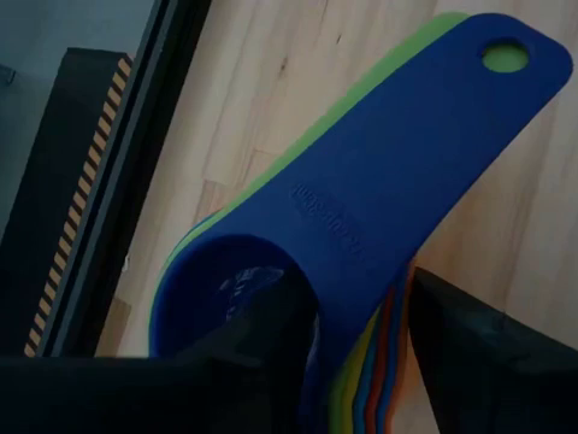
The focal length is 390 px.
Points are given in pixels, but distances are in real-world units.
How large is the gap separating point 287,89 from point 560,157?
12.1cm

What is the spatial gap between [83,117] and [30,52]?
2.146 ft

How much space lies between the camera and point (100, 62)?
1.756 meters

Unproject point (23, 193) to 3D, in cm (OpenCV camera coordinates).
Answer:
(-118.2, -10.5, 186.9)

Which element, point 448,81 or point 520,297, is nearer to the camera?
point 448,81

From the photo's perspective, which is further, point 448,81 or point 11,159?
point 11,159

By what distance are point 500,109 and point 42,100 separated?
226.4cm

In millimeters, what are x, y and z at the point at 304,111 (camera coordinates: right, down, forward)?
(7, -49, 182)

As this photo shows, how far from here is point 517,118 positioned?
85 millimetres

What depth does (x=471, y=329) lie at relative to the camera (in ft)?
0.220

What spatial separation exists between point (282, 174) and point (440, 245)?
0.253 ft

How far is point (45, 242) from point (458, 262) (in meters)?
1.912

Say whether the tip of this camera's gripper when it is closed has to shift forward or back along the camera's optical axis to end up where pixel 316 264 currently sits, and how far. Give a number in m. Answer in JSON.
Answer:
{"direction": "back", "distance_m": 0.019}

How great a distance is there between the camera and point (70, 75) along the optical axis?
72.82 inches

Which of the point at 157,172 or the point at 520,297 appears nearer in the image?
the point at 520,297

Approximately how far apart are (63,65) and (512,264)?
219.7cm

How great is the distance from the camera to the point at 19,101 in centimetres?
204.1

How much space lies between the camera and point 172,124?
226mm

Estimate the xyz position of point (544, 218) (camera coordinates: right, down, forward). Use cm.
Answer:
(8.8, 0.1, 12.4)

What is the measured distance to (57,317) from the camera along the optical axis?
0.219 meters

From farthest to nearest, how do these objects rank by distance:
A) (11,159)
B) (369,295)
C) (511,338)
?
(11,159) → (369,295) → (511,338)

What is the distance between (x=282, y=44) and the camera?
0.642 ft

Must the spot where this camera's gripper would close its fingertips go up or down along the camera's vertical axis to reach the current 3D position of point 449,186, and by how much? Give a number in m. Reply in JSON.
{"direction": "up", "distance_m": 0.027}

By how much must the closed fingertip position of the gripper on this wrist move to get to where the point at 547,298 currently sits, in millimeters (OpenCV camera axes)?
(64, 7, 13)

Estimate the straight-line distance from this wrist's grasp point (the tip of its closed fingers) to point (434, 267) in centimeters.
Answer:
4.7

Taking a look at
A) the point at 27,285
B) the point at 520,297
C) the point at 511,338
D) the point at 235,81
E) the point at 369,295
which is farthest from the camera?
the point at 27,285

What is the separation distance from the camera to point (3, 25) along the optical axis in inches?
88.52
